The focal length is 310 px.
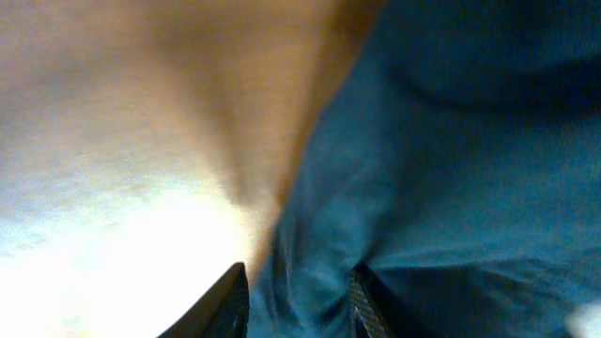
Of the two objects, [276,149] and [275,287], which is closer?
[276,149]

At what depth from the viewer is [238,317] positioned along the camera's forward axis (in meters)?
0.082

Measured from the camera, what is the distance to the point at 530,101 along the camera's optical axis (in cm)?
9.5

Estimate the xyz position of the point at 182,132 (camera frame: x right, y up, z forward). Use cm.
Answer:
(-3.2, 1.0, 8.2)

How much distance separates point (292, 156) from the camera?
0.319 ft

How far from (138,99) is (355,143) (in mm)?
62

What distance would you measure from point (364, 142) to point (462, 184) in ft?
0.139

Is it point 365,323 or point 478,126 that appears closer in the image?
point 365,323

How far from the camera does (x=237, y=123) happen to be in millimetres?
85

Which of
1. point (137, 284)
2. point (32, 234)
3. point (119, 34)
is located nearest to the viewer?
point (119, 34)

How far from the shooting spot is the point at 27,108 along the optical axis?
0.068 meters

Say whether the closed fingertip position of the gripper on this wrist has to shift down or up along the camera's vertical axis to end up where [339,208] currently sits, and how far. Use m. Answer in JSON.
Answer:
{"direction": "up", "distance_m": 0.020}

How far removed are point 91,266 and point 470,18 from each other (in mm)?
135

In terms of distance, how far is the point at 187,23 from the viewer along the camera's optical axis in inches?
2.67

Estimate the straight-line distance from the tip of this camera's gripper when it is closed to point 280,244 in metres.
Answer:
0.024

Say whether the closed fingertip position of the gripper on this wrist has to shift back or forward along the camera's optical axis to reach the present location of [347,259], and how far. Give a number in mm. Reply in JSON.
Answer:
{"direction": "forward", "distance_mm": 22}

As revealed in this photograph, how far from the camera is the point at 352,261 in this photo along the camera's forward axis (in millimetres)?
118

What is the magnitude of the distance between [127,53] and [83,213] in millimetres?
50

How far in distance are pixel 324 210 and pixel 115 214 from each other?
0.217ft

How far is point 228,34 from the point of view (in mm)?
72

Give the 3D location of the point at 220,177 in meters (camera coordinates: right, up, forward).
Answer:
(-0.025, -0.002, 0.094)

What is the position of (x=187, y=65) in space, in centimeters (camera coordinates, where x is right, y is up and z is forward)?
(-2.7, 2.5, 7.3)

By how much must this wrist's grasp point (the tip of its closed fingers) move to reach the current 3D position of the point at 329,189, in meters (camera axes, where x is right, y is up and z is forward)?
(0.011, 0.027, 0.009)

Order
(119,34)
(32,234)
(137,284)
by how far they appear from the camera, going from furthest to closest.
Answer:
(137,284) > (32,234) > (119,34)

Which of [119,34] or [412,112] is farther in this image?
[412,112]

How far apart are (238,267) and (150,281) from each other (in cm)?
4.5

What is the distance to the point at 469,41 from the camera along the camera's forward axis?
0.082 meters
